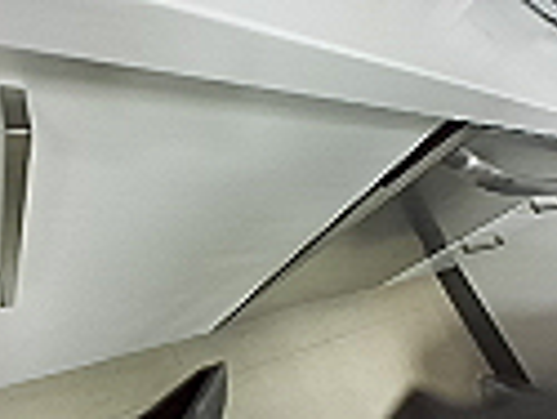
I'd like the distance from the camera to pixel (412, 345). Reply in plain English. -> The camera sees pixel (412, 345) at a depth of 4.6 feet.
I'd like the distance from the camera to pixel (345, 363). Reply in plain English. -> The camera sees pixel (345, 363) at a depth of 4.0 feet.
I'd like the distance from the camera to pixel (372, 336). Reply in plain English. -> The camera sees pixel (372, 336) at a depth of 4.4 feet.
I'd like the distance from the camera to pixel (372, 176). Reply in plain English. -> The camera sees pixel (372, 176) at a depth of 1.7 feet.
